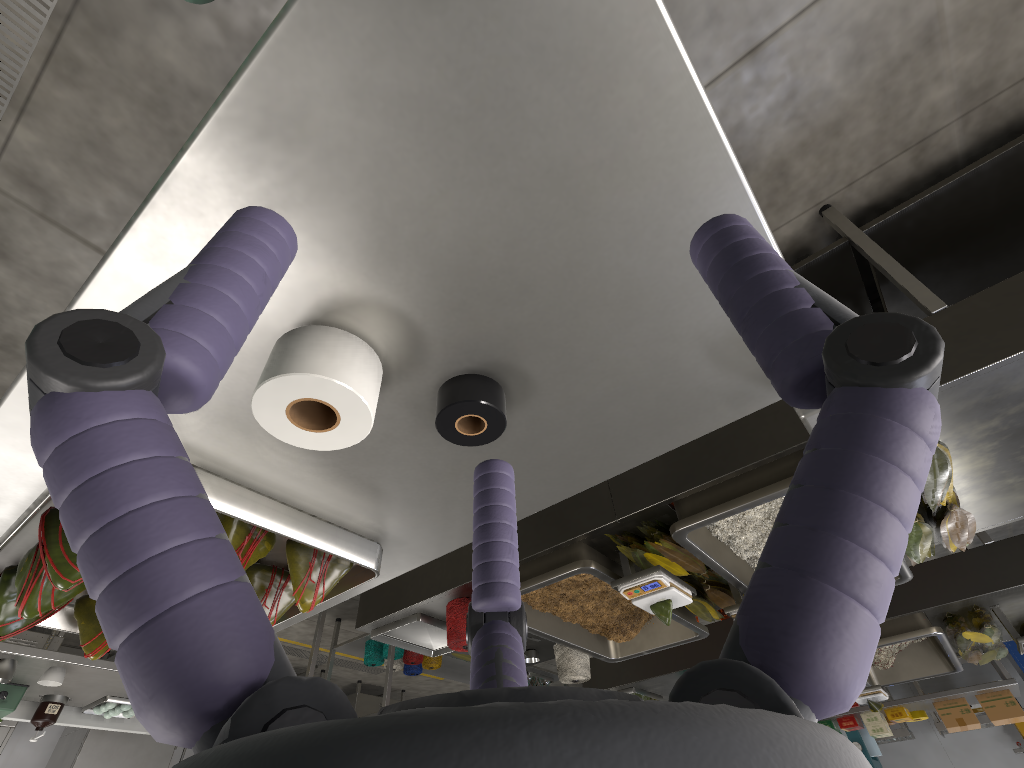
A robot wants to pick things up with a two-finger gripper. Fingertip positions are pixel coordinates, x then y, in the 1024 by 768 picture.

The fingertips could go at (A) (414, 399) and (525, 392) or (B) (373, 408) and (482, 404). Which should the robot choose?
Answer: A

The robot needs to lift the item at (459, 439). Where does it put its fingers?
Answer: [[422, 402], [518, 402]]

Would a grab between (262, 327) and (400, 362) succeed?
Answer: No

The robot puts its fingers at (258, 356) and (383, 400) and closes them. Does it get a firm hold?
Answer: Yes

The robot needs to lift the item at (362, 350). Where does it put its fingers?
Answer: [[255, 365], [383, 399]]

